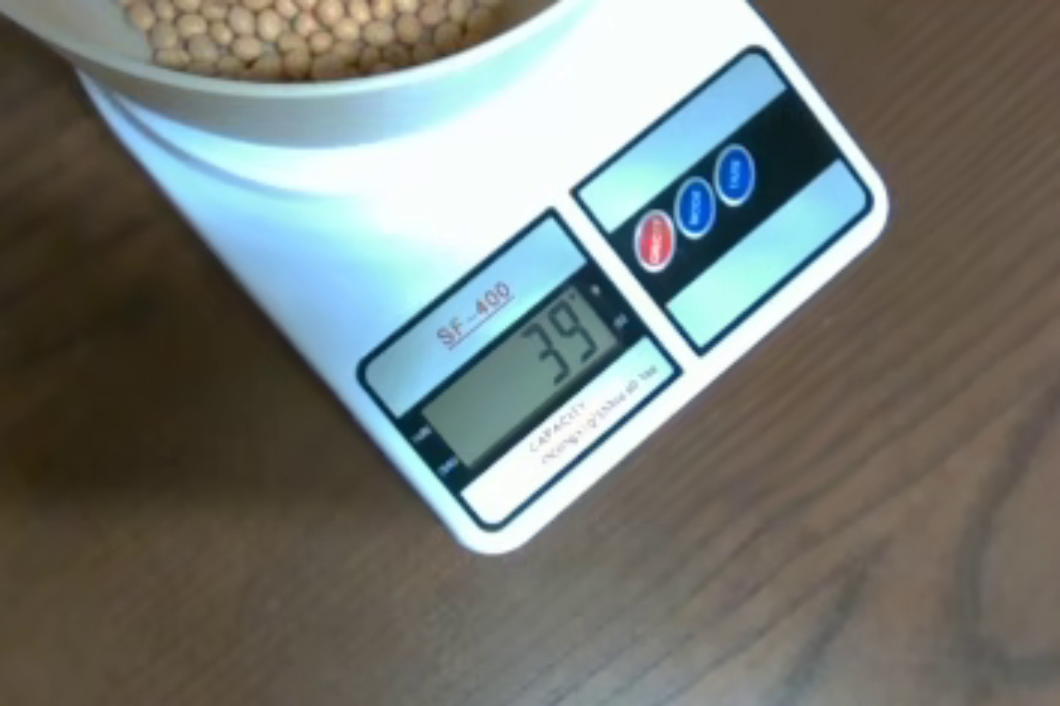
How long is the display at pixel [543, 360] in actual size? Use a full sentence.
The actual length of the display at pixel [543, 360] is close to 2.0 in.
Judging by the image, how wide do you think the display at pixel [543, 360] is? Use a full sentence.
The display at pixel [543, 360] is roughly 0.8 in across.
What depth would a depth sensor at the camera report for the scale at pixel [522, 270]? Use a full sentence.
The range from the camera to the scale at pixel [522, 270] is 9.9 in.
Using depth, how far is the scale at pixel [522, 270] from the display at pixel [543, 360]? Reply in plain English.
Straight-line distance, the scale at pixel [522, 270] to the display at pixel [543, 360]: 0.9 in.
